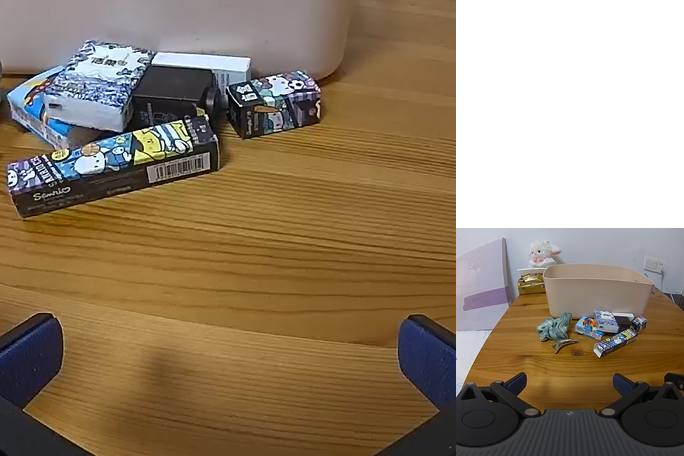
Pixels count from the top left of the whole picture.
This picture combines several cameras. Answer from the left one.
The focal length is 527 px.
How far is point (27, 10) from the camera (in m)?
0.318
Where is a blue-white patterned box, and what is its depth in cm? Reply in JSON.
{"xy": [101, 85], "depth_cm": 28.1}
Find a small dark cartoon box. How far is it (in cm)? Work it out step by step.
Pixel: (273, 104)
Edge pixels: (227, 114), (321, 94)
Span in pixels = sqrt((321 - 227)**2 + (114 - 94)**2) = 96 px
Real span ~ 5.7 cm
Distance = focal length * real span / span in pixels = 527 * 5.7 / 96 = 31.3 cm
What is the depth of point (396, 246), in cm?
25.1
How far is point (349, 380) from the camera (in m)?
0.203
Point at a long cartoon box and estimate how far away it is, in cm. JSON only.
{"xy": [115, 162], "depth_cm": 26.2}
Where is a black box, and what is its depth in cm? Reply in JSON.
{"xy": [175, 95], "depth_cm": 28.8}
